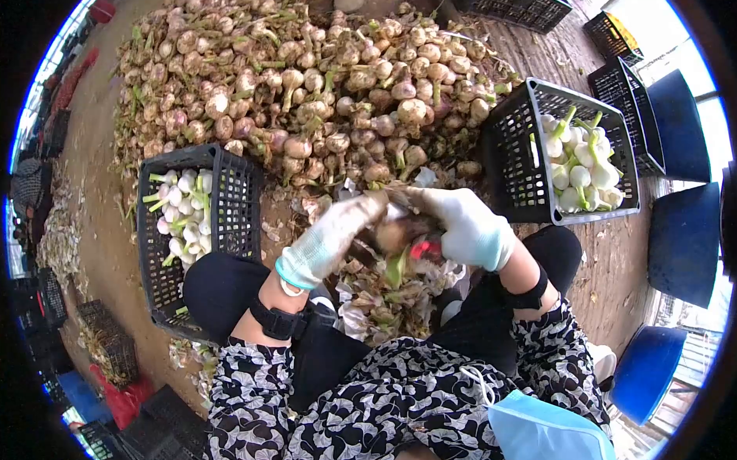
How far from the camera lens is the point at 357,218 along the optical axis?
24.2 cm

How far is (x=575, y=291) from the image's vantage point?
0.542 m

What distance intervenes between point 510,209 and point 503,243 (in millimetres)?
353

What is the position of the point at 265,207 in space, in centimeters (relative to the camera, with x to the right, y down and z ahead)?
(-28.3, -6.0, 61.7)

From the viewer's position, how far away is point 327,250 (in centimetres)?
23.7

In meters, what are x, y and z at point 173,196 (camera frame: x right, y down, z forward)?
(-0.502, -0.082, 0.462)

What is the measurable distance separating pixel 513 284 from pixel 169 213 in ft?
2.447

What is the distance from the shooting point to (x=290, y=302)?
9.60 inches

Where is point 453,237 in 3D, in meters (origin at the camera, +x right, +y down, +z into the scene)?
(0.088, 0.008, 0.238)

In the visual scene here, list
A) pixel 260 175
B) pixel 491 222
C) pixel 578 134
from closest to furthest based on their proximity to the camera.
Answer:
pixel 491 222
pixel 578 134
pixel 260 175

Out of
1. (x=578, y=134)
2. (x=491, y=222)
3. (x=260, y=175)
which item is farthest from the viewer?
(x=260, y=175)

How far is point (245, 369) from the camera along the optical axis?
21.7 centimetres

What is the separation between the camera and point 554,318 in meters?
0.214

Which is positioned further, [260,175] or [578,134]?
[260,175]

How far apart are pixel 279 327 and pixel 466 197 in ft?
0.806

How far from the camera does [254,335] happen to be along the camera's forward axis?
22.9 cm

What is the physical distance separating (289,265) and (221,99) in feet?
1.553

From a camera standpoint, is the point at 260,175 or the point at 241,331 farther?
the point at 260,175

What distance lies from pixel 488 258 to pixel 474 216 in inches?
1.85

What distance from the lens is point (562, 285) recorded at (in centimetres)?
30.8

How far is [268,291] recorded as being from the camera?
0.780 feet

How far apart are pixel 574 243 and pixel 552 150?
228 mm
